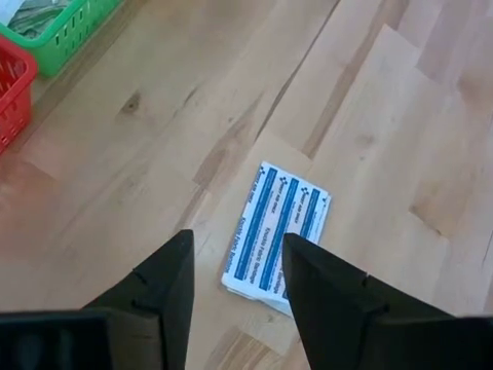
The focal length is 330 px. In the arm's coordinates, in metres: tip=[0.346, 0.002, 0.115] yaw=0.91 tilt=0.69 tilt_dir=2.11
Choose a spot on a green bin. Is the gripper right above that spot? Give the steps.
Green bin: pixel (52, 47)
Where the gripper would land: (181, 265)
Gap right in the picture ≈ -0.080 m
Gap up in the picture ≈ 0.108 m
Picture right, in the arm's axes = (cos(yaw), sin(yaw)) = (cos(0.91), sin(0.91)) = (0.614, 0.790)
Picture up, in the arm's axes = (-sin(yaw), cos(yaw)) = (-0.790, 0.614)
Move = gap right × picture right + gap up × picture up = -0.080 × (0.614, 0.790) + 0.108 × (-0.790, 0.614) = (-0.134, 0.003) m
Target = tip + move = (0.346, 0.002) + (-0.134, 0.003) = (0.212, 0.005) m
Distance to move = √((-0.134)² + 0.003²) = 0.134 m
Lined up (within 0.02 m)? 0.134 ≥ 0.02, so no
